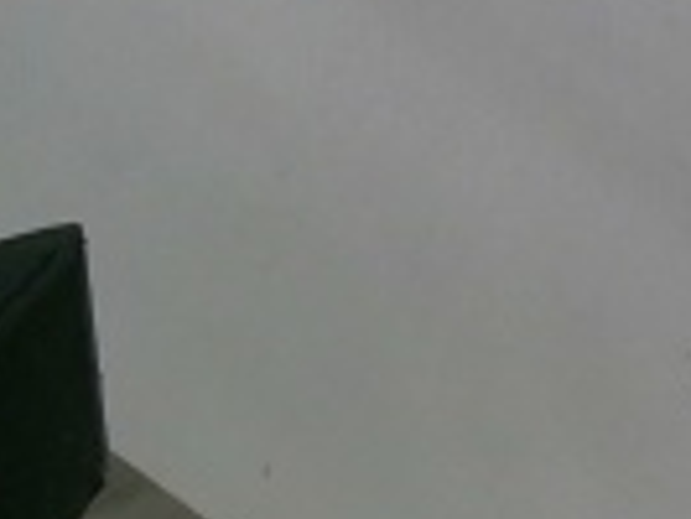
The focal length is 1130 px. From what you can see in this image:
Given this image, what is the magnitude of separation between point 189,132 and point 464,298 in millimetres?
80

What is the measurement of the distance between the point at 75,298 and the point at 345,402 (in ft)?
0.616

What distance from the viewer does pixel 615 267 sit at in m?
0.262

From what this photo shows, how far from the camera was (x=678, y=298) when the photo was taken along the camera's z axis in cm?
25.9

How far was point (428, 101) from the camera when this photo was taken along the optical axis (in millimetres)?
270

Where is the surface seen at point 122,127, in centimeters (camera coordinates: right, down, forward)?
(-5.4, -3.3, 28.9)

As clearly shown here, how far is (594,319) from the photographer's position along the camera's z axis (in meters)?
0.264

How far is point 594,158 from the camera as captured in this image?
0.261m

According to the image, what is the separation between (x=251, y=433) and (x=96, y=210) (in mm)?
68

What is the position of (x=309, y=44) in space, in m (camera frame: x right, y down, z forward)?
(-0.008, -0.053, 0.276)

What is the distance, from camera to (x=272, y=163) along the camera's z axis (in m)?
0.280

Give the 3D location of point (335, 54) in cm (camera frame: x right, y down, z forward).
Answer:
(-0.2, -5.0, 27.5)

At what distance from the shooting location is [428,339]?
0.899 feet

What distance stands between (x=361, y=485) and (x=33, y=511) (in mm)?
196

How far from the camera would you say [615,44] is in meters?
0.258

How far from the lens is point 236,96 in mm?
281

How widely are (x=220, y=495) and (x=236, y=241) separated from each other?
0.064 metres
